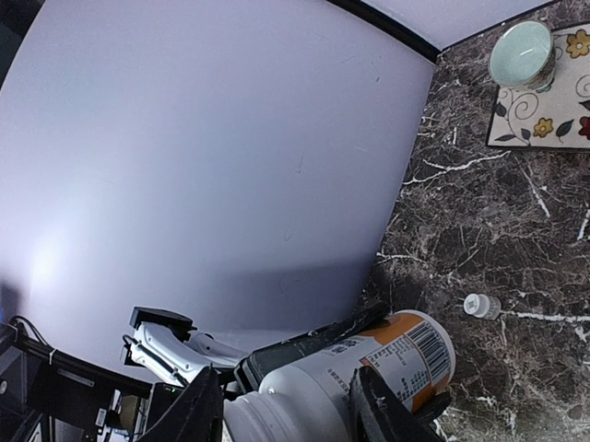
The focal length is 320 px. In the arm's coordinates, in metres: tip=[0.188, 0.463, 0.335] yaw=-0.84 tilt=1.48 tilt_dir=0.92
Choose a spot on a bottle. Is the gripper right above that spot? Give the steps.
Bottle: pixel (300, 402)
Spot straight below the gripper: (339, 389)
Offset right in the image: about -0.009 m
Offset up in the image: about -0.004 m
Image right, in the arm's axes = (cos(yaw), sin(yaw)) = (cos(-0.84), sin(-0.84)) = (0.667, -0.745)
Image up, in the arm's axes = (-sin(yaw), cos(yaw)) = (0.745, 0.667)
Move = offset right * image right + offset up * image up = -0.009 * (0.667, -0.745) + (-0.004) * (0.745, 0.667) = (-0.009, 0.004) m
Goal = tip + move = (0.188, 0.463) + (-0.009, 0.004) = (0.179, 0.467) m
Distance to move = sqrt((-0.009)^2 + 0.004^2) = 0.010 m
Lined up (within 0.02 m)? 0.010 < 0.02, so yes
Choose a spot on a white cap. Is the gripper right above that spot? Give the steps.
White cap: pixel (476, 304)
Spot straight below the gripper: (339, 389)
Offset right in the image: about -0.060 m, ignoring height (the point only appears right of the landing spot because of the viewpoint)
Offset up in the image: about 0.150 m
Image right, in the arm's axes = (cos(yaw), sin(yaw)) = (cos(-0.84), sin(-0.84)) = (0.667, -0.745)
Image up, in the arm's axes = (-sin(yaw), cos(yaw)) = (0.745, 0.667)
Move = offset right * image right + offset up * image up = -0.060 * (0.667, -0.745) + 0.150 * (0.745, 0.667) = (0.072, 0.145) m
Goal = tip + move = (0.188, 0.463) + (0.072, 0.145) = (0.260, 0.608) m
Distance to move = sqrt(0.072^2 + 0.145^2) = 0.162 m
Lined up (within 0.02 m)? 0.162 >= 0.02, so no
